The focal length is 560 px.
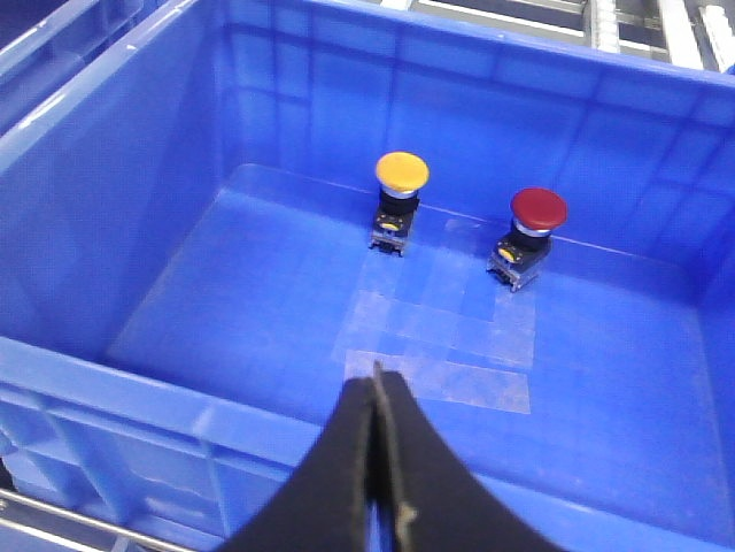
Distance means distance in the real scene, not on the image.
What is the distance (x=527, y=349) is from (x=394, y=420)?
34.3cm

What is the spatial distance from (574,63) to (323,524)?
37.9 centimetres

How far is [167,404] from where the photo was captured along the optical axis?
186mm

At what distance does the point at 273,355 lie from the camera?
389 millimetres

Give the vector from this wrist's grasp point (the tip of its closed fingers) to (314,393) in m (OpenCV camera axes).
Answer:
(-0.036, 0.055, 0.258)

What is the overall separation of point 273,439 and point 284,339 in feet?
0.73

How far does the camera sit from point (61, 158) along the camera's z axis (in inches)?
11.32

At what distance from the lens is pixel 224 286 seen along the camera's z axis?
42.2cm

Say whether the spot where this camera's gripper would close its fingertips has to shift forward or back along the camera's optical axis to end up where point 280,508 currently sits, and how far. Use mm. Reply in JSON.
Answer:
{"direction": "back", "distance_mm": 46}

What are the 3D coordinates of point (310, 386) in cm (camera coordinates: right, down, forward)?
(-3.6, 8.3, 37.8)

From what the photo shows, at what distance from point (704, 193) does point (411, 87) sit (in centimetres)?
23.0

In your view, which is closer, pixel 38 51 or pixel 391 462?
pixel 391 462

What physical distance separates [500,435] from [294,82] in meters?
0.30

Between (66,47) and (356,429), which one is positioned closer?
(356,429)

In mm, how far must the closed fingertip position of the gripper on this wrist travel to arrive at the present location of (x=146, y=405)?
102

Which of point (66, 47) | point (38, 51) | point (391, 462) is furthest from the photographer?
point (66, 47)

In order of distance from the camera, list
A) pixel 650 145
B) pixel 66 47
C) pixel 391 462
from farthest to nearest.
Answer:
pixel 650 145 → pixel 66 47 → pixel 391 462

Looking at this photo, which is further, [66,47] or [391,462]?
[66,47]

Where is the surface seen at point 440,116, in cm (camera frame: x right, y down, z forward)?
(5.8, -11.0, 42.9)

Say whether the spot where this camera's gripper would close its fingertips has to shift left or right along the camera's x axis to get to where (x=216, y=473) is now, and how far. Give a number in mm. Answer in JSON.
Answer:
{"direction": "left", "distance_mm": 57}

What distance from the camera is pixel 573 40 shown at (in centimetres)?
92.2

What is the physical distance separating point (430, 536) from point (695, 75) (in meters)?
0.40

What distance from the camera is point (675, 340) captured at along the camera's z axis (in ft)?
1.40

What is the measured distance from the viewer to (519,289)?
1.467 feet

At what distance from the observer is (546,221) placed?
39.0 cm

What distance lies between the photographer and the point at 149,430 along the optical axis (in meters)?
0.20

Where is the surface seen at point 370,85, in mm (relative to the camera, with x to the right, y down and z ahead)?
(5, -133, 426)
